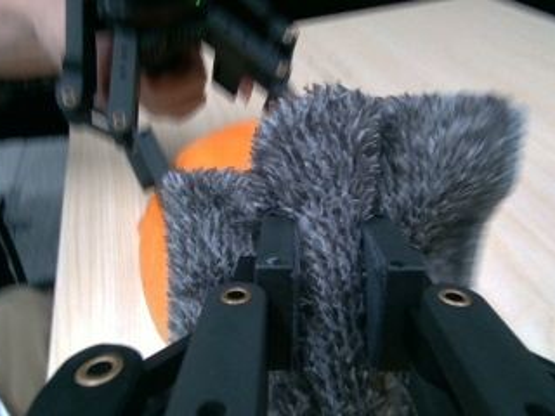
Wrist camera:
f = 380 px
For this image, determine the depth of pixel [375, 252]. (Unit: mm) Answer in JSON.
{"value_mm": 77}
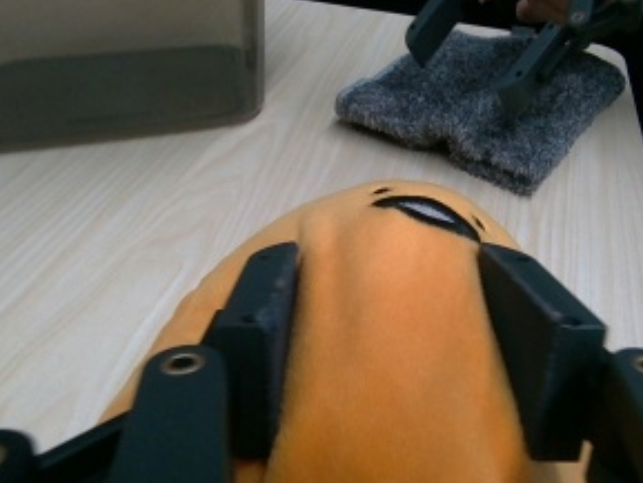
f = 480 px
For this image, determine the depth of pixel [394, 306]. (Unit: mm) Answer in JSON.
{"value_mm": 89}
